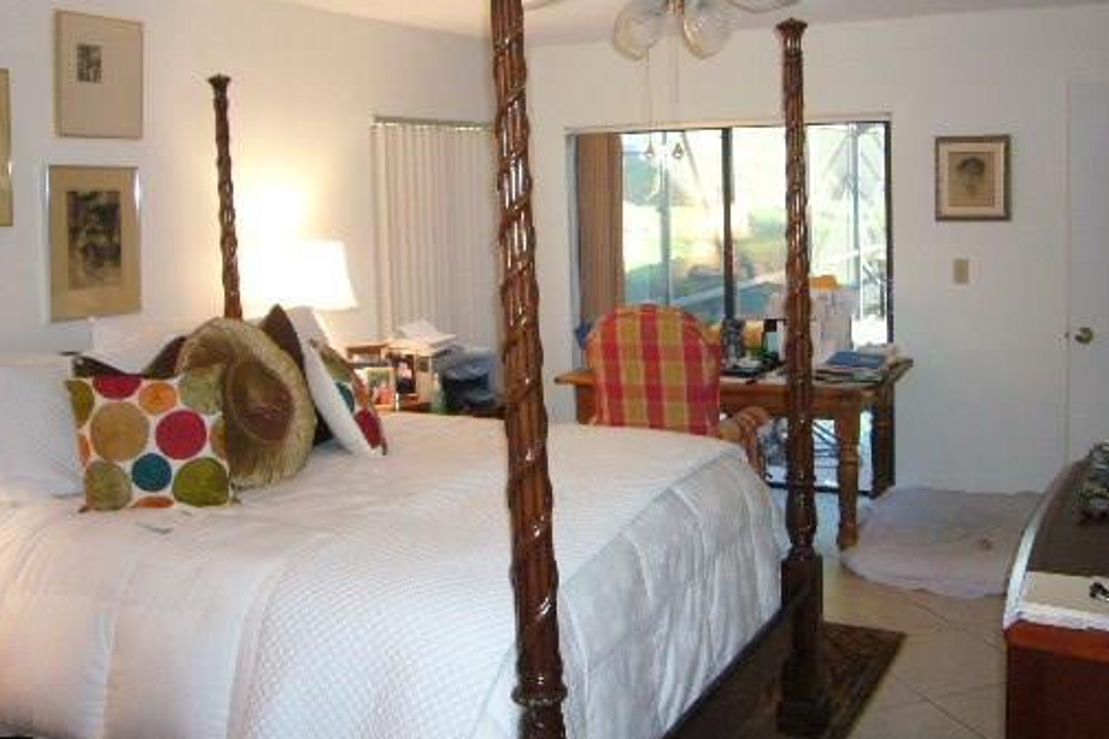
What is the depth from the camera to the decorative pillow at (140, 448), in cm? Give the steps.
Edge pixels: (76, 439), (222, 439)
Physical size across the view ≈ 36.8 cm
Size in pixels = 222 - 76 = 146 px
Focal length ≈ 1140 px
Distance from the camera = focal length × physical size / size in pixels = 1140 × 36.8 / 146 = 287.3 cm
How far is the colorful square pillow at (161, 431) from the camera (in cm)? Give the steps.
Edge pixels: (76, 439), (222, 439)
Physical size across the view ≈ 36.8 cm
Size in pixels = 222 - 76 = 146 px
Distance from the camera = focal length × physical size / size in pixels = 1140 × 36.8 / 146 = 287.3 cm
